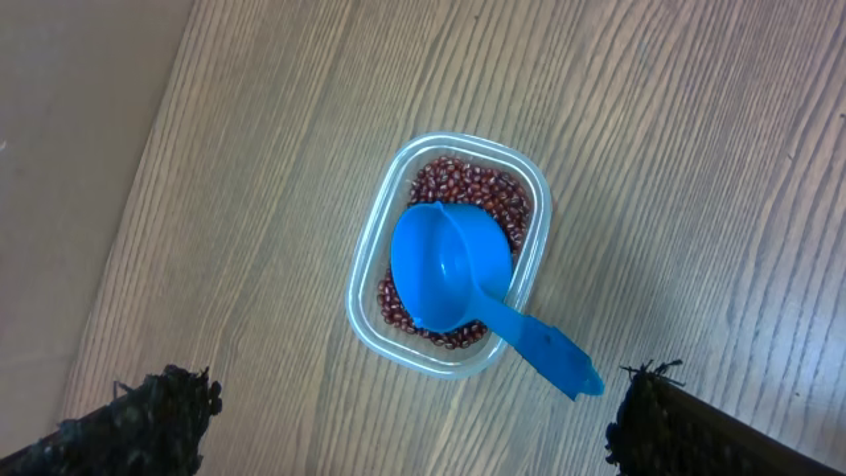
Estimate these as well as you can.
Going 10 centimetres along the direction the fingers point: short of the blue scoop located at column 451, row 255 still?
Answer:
yes
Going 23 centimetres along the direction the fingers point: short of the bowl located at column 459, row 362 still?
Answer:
no
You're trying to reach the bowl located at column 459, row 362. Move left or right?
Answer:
right
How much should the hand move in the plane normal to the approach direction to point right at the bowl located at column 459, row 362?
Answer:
right by 2.6 centimetres; down by 12.5 centimetres
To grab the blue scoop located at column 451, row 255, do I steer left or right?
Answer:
right
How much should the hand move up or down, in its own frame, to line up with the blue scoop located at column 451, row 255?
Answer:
down by 7.0 centimetres
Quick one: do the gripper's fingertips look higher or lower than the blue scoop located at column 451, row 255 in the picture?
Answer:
lower
